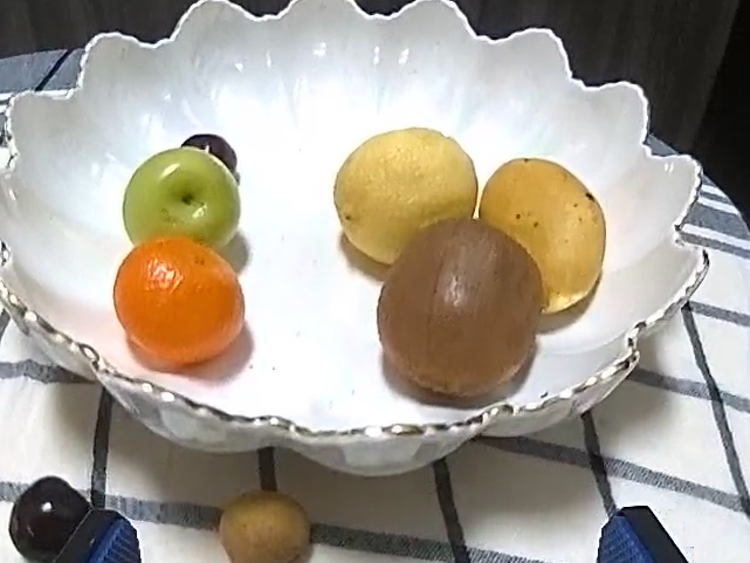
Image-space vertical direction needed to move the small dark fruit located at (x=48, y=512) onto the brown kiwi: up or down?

Up.

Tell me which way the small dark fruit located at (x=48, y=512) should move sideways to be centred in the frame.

Right.

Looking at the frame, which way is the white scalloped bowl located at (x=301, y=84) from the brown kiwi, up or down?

Up.

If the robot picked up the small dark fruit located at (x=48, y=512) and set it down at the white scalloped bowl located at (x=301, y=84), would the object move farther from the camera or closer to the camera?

Farther.

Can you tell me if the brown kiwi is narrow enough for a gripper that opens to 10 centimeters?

Yep.

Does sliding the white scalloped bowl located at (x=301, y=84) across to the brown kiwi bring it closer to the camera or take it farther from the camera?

Closer.

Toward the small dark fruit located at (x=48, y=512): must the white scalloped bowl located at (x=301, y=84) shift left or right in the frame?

Left.

